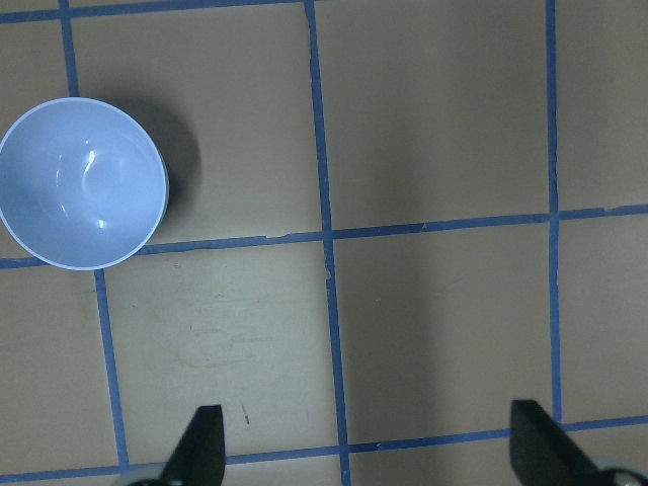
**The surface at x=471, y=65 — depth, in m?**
Its depth is about 0.481m.

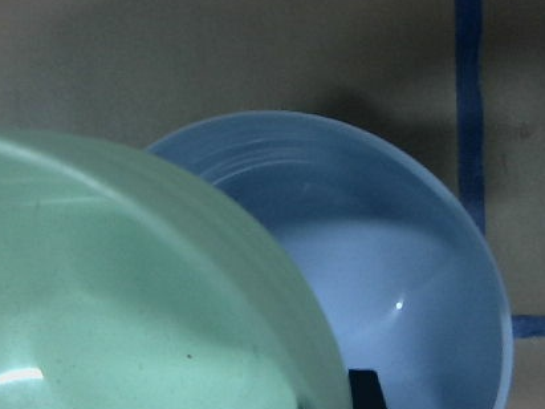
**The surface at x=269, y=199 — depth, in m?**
Its depth is about 0.251m.

